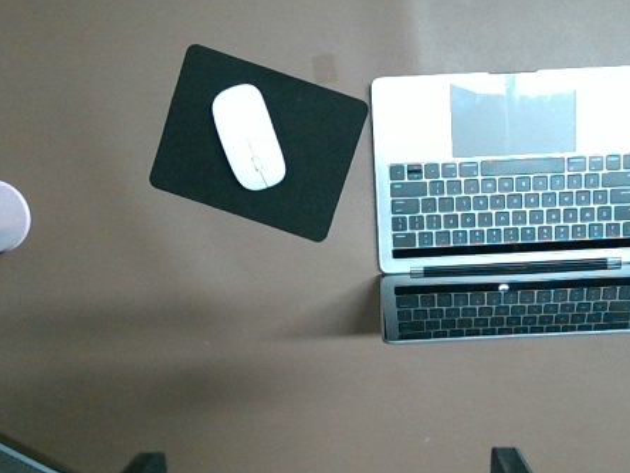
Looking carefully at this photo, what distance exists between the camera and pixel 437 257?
60.0 cm

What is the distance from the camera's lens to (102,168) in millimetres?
635

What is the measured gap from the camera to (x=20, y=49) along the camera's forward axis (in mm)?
631

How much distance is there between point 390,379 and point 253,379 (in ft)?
0.523

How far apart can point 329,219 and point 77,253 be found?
11.40 inches

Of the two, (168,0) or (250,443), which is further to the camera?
(250,443)

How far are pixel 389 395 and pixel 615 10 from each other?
48.8cm

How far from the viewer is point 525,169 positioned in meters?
0.580

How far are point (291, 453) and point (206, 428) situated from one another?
4.12 inches

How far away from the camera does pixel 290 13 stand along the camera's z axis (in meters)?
0.597

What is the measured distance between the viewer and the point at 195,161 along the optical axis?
62.2 cm

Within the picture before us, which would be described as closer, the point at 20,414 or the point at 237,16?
the point at 237,16

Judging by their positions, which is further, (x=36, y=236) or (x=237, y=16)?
(x=36, y=236)

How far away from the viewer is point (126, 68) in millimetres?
621

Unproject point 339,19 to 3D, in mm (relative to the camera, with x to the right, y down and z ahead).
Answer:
(27, -231, 592)

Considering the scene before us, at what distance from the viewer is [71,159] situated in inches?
25.10

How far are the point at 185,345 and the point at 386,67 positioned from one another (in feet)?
1.265

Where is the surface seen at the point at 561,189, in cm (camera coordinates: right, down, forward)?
(26.8, -5.1, 57.9)

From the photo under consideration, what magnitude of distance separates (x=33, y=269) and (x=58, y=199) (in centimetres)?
8.6

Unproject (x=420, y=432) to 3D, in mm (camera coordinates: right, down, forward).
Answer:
(124, 229, 627)

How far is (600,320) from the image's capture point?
1.346 ft
